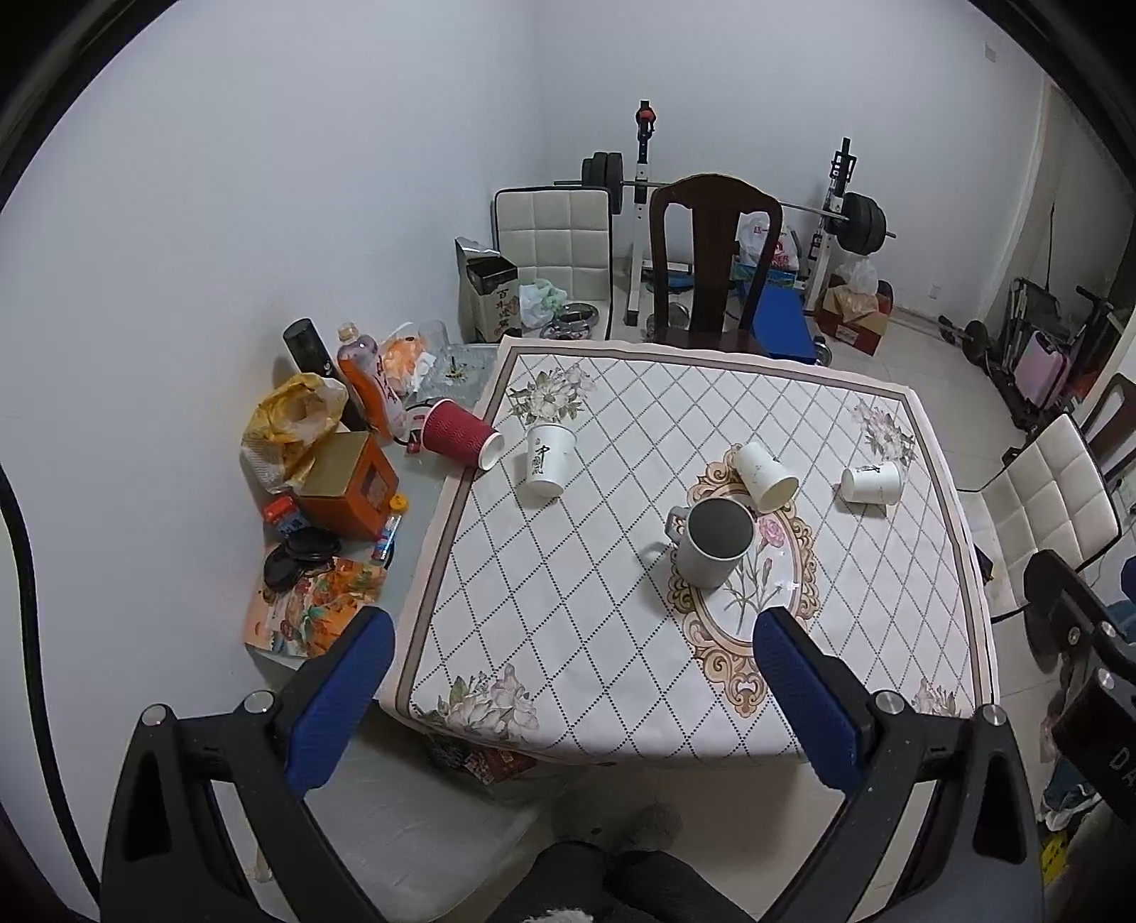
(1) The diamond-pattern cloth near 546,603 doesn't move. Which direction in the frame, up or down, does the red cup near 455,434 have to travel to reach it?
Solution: down
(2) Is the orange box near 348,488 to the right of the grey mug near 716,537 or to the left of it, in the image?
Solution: left
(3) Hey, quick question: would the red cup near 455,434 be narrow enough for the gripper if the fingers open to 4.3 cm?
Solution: Nope
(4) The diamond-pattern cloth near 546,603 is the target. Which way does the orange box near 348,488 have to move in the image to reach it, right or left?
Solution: right
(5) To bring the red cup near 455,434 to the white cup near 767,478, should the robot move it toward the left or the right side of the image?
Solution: right
